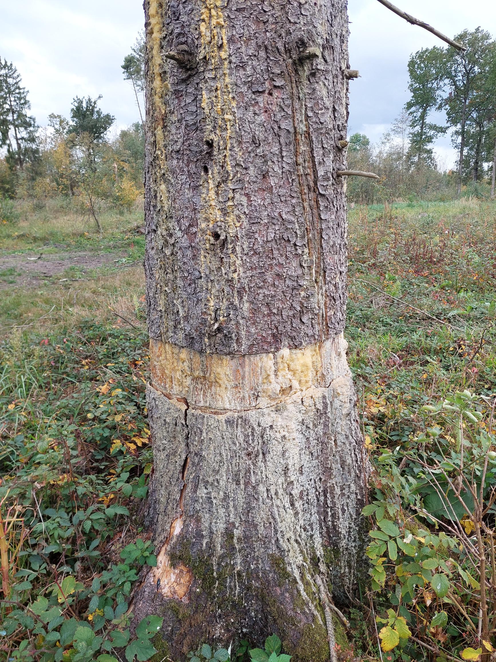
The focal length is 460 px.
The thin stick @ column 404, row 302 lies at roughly 12.4ft from the camera.
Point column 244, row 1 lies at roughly 6.1ft from the camera.
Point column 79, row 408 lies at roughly 9.2ft from the camera.
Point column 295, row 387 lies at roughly 6.6ft from the camera.
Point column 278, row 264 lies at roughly 6.4ft from the camera.
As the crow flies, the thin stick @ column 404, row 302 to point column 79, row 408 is 8.6ft.
